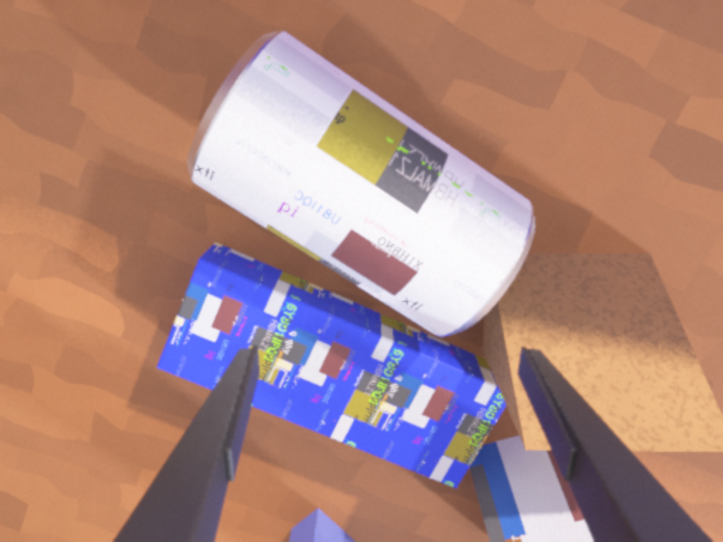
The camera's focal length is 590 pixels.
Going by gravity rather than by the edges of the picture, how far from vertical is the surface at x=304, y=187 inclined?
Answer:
approximately 80°
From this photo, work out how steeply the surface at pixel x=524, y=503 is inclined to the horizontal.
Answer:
approximately 63°
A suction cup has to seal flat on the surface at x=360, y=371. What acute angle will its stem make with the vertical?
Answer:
approximately 0°
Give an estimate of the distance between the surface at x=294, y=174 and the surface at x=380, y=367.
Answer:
approximately 10 cm
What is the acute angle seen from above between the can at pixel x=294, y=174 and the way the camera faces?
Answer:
approximately 59°
